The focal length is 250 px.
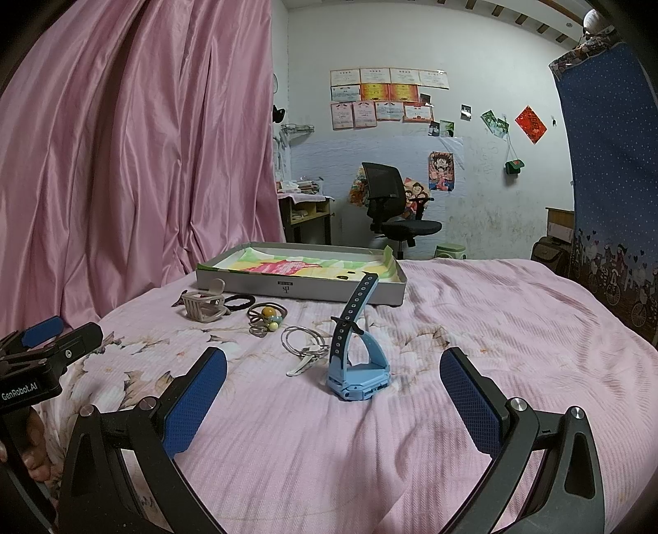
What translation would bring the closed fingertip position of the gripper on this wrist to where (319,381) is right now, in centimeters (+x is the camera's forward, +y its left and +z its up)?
(8.0, 1.2, -5.6)

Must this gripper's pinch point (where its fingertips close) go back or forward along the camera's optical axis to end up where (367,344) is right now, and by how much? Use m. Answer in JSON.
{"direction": "forward", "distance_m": 0.084}

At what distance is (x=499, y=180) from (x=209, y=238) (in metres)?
2.41

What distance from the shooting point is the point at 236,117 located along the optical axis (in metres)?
1.08

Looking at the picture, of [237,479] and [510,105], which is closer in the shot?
[237,479]

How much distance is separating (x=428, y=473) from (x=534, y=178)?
9.182ft

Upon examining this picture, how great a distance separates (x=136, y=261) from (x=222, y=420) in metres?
0.50

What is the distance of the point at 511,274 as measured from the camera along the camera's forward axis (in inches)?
20.01

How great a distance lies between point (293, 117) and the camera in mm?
2081

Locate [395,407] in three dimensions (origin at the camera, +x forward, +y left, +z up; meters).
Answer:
(0.167, -0.048, -0.098)

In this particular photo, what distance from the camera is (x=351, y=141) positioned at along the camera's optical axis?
2.07 metres

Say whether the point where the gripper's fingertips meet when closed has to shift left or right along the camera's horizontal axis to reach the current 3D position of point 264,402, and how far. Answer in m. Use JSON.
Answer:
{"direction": "left", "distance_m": 0.052}

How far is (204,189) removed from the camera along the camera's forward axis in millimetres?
967

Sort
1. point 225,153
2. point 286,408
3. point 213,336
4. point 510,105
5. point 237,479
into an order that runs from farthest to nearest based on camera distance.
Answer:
1. point 510,105
2. point 225,153
3. point 213,336
4. point 286,408
5. point 237,479

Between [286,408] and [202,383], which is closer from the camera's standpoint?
[202,383]

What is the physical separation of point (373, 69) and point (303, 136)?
1.00 metres

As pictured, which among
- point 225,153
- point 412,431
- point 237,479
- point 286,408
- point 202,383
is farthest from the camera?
point 225,153

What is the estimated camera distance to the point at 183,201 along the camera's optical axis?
34.15 inches

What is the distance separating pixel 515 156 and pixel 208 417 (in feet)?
9.12

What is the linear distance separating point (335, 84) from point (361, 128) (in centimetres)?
55.2

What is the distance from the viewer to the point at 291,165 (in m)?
2.22

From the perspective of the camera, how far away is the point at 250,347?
23.6 cm

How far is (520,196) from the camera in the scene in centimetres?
186.0

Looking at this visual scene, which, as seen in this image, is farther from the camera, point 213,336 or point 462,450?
point 213,336

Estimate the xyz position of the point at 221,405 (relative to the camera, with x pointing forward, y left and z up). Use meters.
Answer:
(0.159, 0.083, -0.097)

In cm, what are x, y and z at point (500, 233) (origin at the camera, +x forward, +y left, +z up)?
(202.0, -162.9, 41.2)

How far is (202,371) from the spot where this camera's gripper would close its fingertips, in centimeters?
6.8
